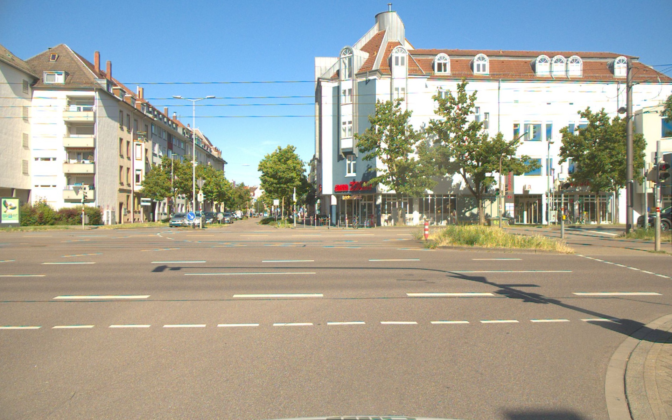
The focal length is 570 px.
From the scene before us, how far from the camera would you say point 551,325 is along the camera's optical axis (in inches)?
287

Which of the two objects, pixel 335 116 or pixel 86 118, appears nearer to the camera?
pixel 335 116

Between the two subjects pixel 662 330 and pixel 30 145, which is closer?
pixel 662 330

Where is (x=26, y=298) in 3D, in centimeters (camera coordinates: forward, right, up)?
(952, -531, -148)

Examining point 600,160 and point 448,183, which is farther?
point 448,183

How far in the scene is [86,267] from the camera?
14.4 meters

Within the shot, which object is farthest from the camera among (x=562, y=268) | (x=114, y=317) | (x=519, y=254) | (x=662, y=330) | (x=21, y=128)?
(x=21, y=128)

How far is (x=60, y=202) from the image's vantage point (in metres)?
60.1

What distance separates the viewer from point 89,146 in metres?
59.8

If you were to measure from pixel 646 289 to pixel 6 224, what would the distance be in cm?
4390

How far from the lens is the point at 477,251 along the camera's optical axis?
18.4 meters

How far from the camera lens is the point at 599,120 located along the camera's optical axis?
144 feet

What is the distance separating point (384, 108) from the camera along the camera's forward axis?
45.1 meters

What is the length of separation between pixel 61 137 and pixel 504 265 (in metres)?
57.6

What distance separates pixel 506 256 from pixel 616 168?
33.1 meters

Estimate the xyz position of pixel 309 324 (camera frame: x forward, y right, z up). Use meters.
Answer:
(7.47, -0.42, -1.49)

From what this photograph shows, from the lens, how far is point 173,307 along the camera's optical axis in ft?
28.0

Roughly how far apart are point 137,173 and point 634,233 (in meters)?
62.4

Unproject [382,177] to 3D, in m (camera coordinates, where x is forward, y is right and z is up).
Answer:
(46.16, 3.31, 2.29)

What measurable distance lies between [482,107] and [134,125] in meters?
44.6

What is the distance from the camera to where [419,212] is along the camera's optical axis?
183 feet

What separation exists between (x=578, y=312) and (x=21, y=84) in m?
62.5

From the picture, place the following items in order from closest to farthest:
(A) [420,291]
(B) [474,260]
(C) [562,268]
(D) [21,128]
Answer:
(A) [420,291] → (C) [562,268] → (B) [474,260] → (D) [21,128]
